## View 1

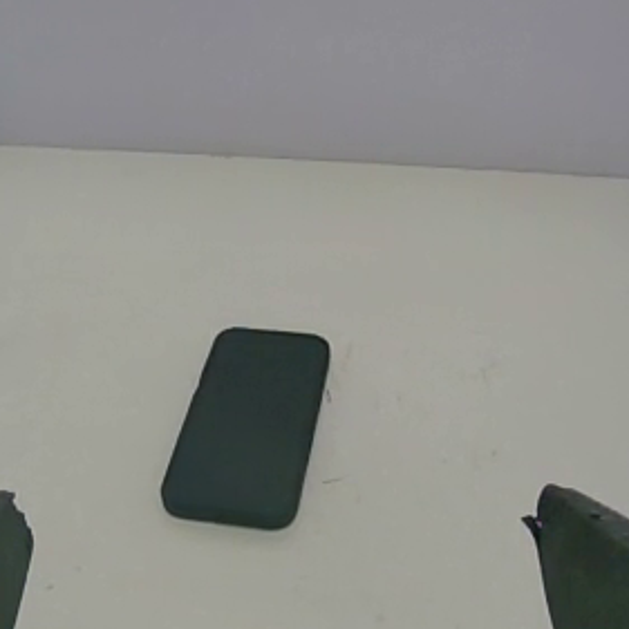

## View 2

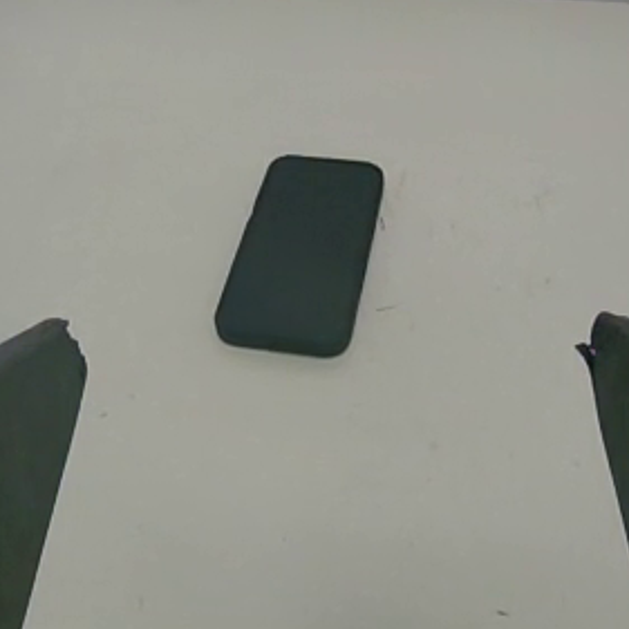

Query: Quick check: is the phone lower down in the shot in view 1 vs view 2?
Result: Yes.
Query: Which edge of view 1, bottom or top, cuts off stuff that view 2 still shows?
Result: Bottom.
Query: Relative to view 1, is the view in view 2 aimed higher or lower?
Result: Lower.
